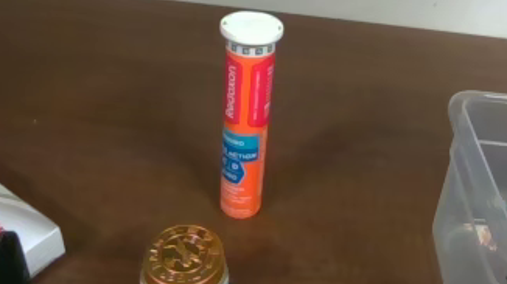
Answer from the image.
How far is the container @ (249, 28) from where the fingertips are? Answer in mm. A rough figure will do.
193 mm
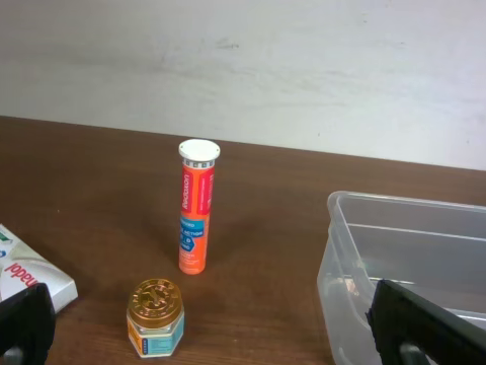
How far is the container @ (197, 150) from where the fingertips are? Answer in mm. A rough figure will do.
193 mm
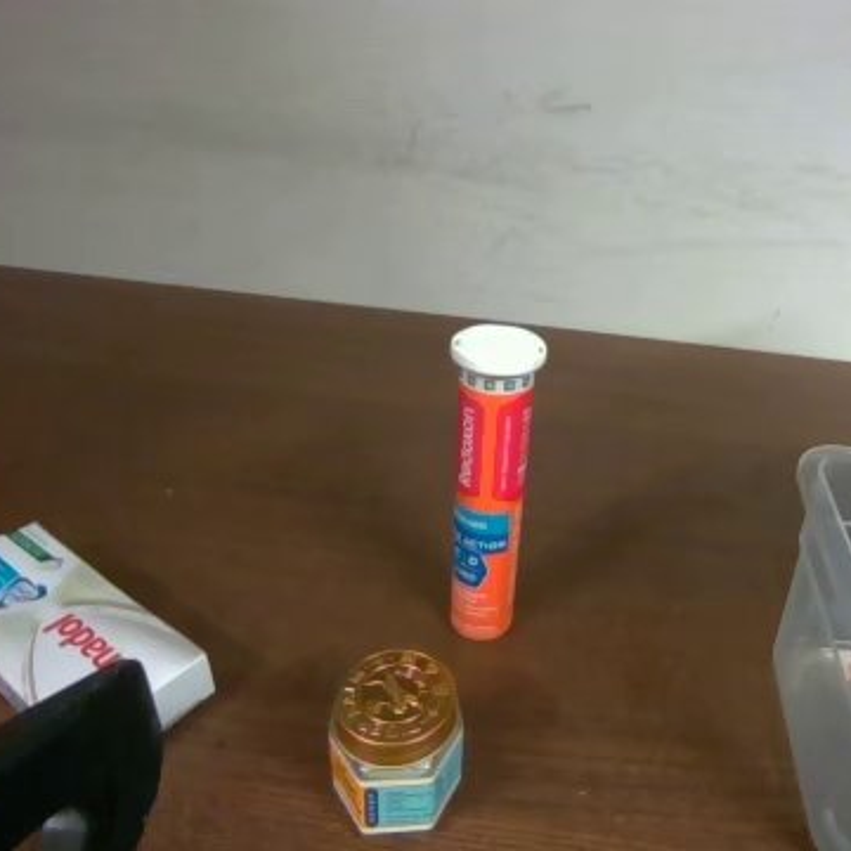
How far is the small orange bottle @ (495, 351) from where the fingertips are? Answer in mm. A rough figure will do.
193 mm
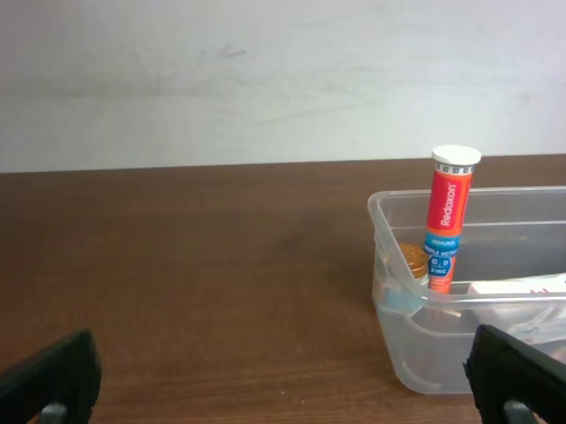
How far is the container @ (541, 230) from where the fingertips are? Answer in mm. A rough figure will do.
319 mm
